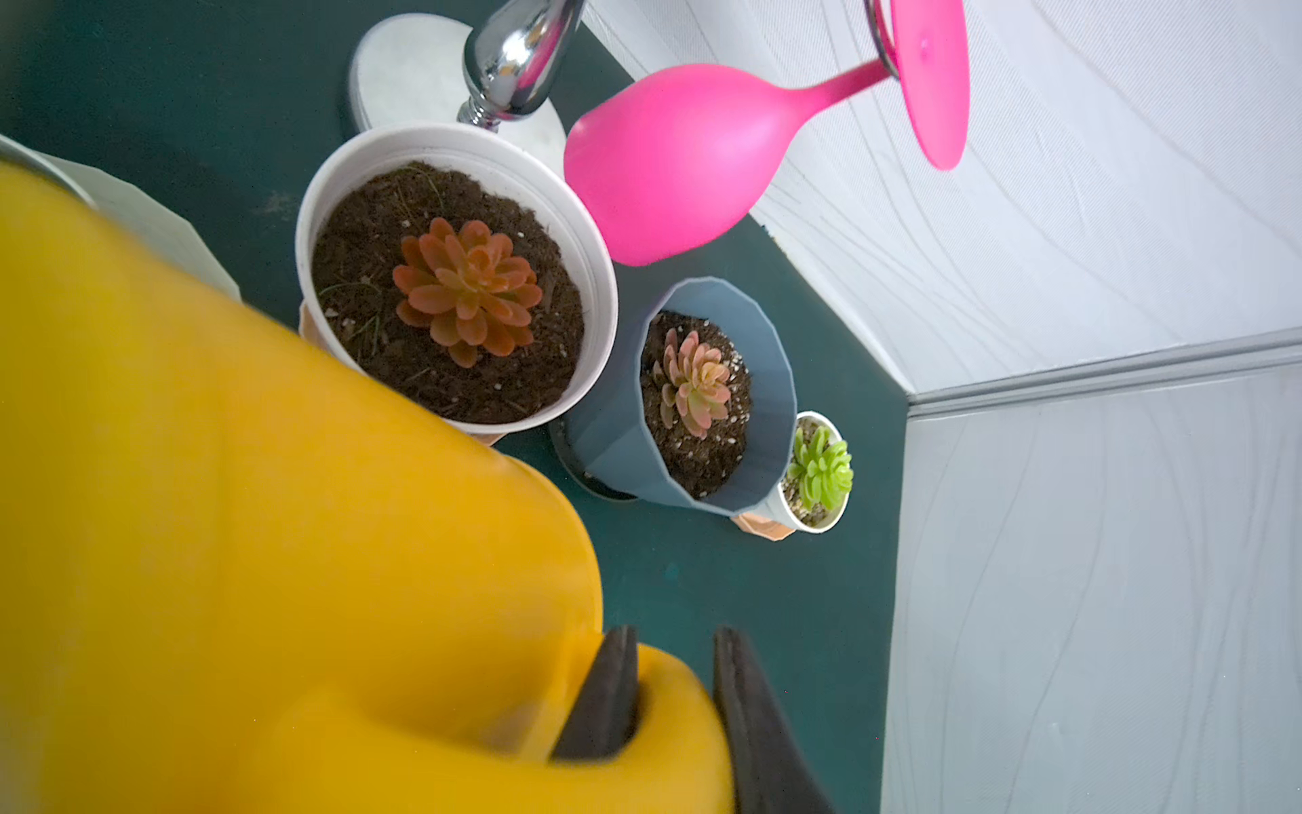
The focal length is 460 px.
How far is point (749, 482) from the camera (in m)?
0.310
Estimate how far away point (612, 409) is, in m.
0.259
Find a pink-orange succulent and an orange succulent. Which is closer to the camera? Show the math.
Pink-orange succulent: pixel (694, 374), depth: about 28.7 cm
Orange succulent: pixel (472, 289), depth: about 20.1 cm
Depths: 20.1 < 28.7
Closer: orange succulent
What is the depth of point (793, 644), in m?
0.469
